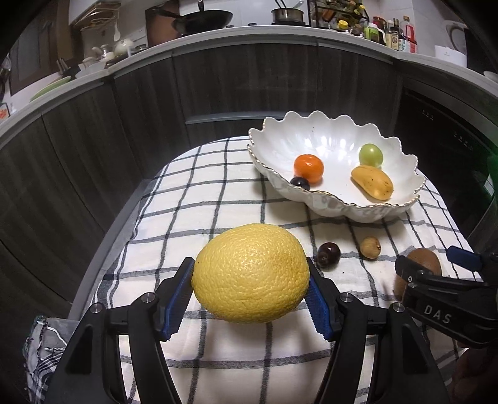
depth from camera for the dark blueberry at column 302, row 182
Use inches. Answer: 9.6 inches
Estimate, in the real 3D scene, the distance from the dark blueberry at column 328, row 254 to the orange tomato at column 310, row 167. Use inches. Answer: 5.2 inches
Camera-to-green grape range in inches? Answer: 10.5 inches
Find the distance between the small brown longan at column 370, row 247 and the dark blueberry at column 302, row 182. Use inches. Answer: 4.8 inches
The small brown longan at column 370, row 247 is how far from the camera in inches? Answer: 6.9 inches
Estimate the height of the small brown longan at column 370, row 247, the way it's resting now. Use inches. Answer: 0.8 inches
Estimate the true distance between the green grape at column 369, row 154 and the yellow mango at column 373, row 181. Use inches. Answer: 3.0 inches
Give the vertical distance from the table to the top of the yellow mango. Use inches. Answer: 1.8 inches
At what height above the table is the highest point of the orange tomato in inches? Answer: 1.8 inches
